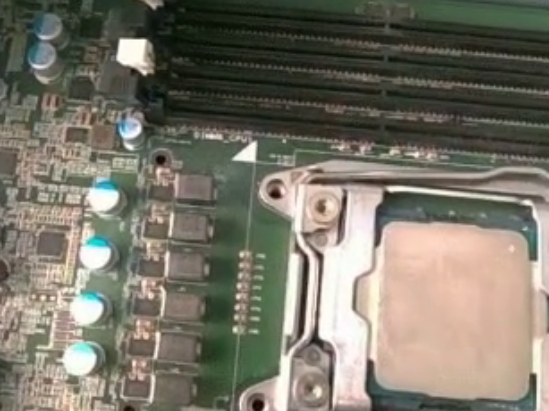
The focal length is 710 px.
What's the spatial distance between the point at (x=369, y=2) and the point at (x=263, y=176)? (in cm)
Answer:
6.1 centimetres
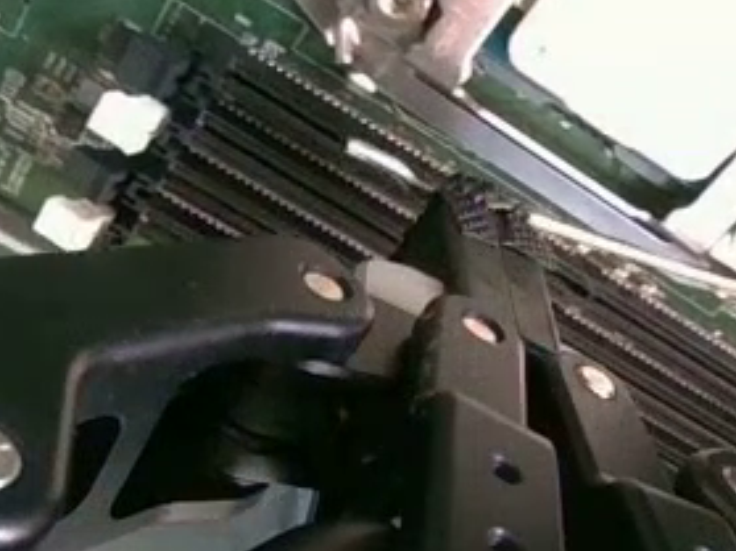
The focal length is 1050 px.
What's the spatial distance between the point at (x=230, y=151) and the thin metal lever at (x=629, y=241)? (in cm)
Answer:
6.7 centimetres
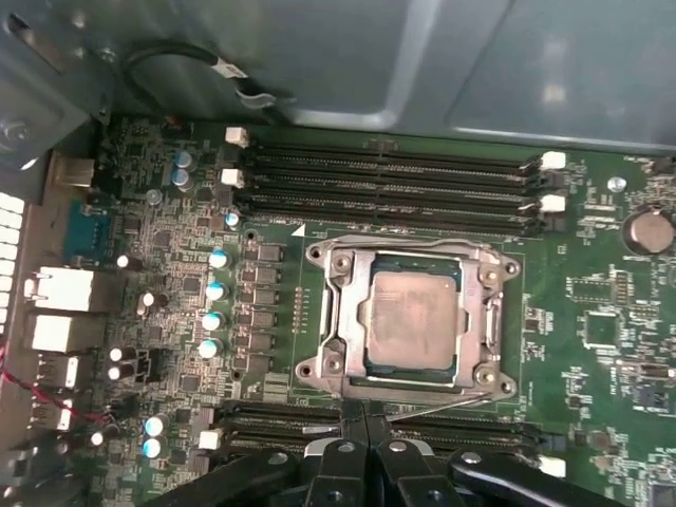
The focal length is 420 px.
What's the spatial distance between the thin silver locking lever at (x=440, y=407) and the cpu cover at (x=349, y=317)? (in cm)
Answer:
5.9 centimetres
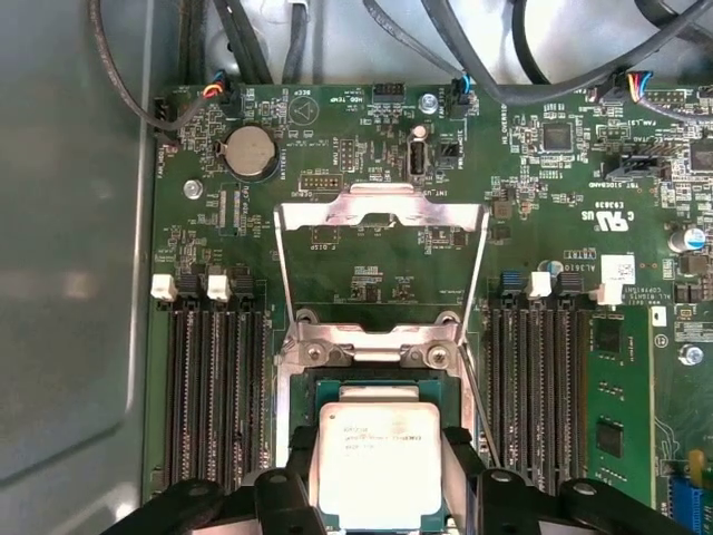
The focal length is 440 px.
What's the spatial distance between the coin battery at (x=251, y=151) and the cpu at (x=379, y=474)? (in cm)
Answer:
12.9 centimetres
